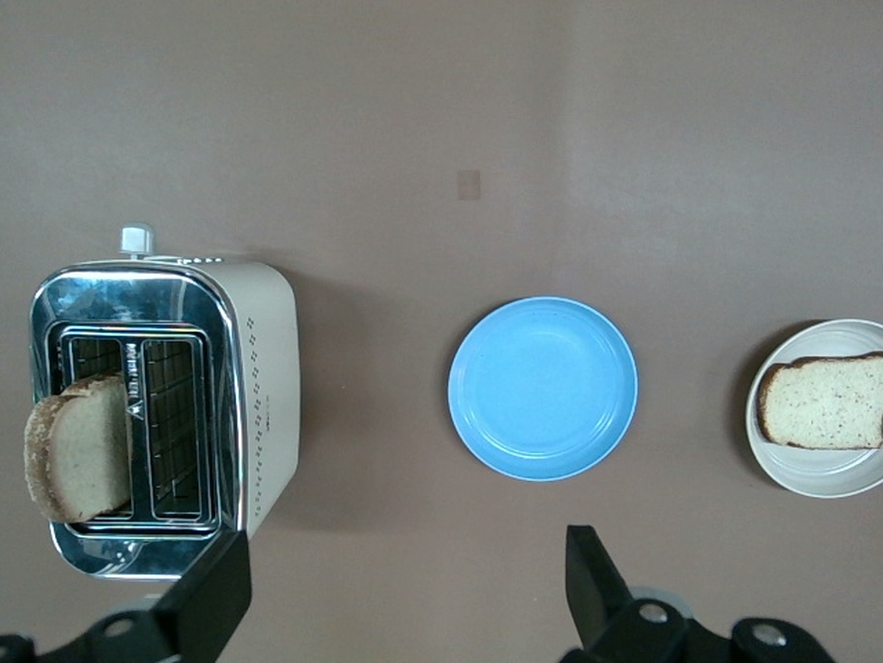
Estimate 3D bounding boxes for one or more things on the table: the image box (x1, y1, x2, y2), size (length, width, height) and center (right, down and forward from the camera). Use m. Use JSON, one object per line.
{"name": "blue plate", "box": [448, 297, 637, 481], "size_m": [0.193, 0.192, 0.019], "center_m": [0.106, 0.062, 0.570]}

